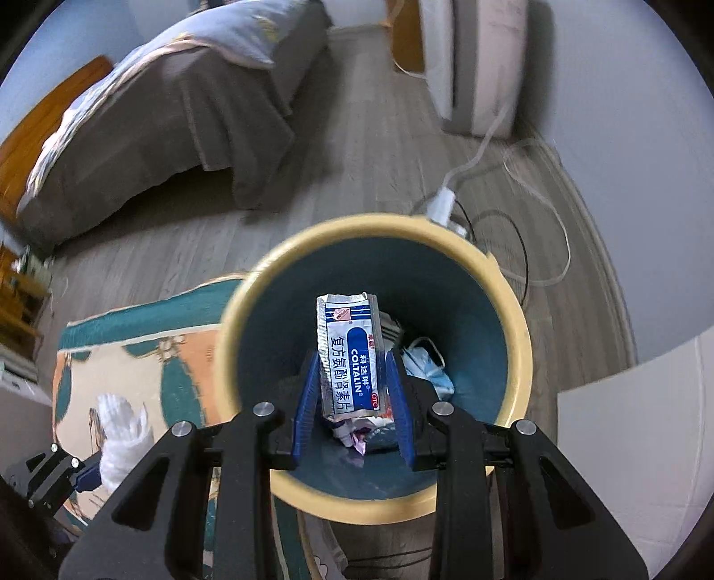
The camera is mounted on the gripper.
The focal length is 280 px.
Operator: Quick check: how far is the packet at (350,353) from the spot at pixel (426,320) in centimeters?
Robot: 25.0
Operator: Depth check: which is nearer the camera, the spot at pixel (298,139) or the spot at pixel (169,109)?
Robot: spot at pixel (169,109)
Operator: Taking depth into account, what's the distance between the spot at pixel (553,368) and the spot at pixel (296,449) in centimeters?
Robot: 50.2
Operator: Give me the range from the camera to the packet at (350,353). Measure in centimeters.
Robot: 11.7
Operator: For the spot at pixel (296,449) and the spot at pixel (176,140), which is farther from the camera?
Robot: spot at pixel (176,140)
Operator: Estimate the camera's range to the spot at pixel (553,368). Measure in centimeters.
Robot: 38.6
